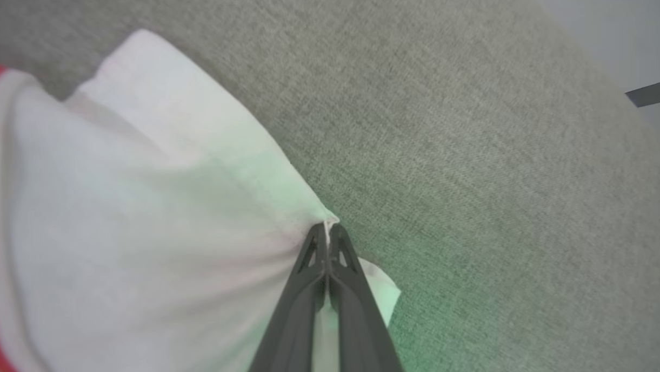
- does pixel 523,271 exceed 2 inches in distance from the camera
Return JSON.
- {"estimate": true}
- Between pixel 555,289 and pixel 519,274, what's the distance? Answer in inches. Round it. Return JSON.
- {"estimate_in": 1}
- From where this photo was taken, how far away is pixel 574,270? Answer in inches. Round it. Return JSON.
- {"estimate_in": 5}
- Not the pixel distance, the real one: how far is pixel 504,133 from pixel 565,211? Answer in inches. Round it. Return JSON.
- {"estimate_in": 2}
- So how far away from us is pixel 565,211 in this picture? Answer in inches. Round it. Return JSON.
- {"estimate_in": 5}
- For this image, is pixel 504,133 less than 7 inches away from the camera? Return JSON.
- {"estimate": true}
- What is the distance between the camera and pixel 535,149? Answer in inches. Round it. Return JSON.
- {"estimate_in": 5}
